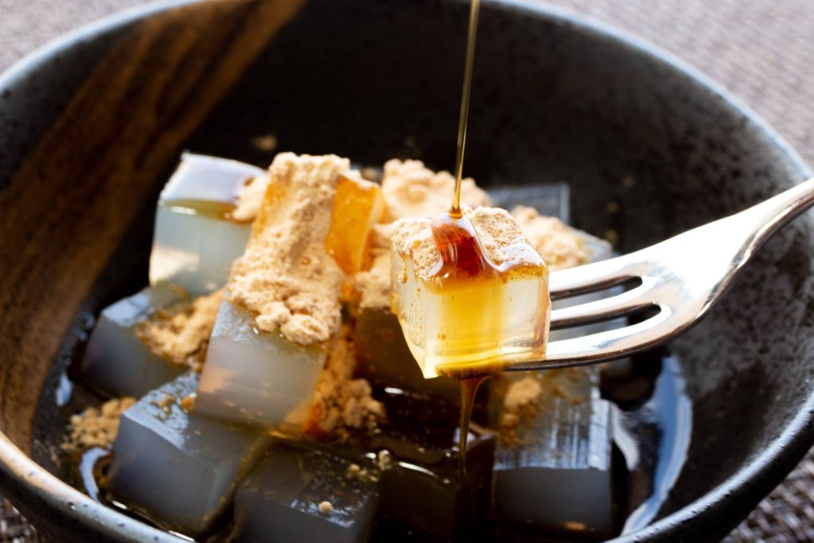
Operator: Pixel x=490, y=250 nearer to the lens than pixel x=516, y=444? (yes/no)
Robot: Yes.
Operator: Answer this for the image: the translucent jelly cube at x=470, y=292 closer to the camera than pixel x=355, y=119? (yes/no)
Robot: Yes.
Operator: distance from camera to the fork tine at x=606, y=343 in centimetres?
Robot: 19.9
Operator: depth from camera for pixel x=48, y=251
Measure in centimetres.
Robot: 23.6
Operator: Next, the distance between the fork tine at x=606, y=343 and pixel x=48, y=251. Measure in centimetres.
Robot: 11.0
